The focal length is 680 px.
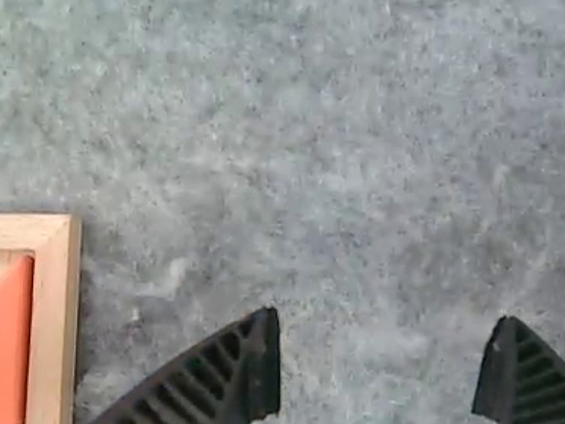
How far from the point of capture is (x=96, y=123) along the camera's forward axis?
21.2 cm

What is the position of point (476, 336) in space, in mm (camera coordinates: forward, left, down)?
(192, -56, 36)

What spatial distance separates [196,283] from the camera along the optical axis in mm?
201

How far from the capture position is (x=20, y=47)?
0.22 meters

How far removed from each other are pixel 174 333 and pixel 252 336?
0.284 ft

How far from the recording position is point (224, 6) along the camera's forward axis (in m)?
0.21

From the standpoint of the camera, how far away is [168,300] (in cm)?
20.1

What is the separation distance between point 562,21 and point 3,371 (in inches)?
7.54

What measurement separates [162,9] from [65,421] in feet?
0.41

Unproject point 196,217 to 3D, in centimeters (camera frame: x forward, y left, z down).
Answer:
(20.5, 2.6, 0.2)

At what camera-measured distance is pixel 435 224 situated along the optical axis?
198 millimetres

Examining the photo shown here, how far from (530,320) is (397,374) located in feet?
0.14

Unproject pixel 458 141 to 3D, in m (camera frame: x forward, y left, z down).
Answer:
(0.202, -0.053, -0.021)

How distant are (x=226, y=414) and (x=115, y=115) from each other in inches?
5.18

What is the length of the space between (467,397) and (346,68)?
0.339 ft

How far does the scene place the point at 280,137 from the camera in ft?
0.68

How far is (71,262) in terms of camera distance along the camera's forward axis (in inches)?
7.92

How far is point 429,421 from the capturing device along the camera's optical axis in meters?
0.19
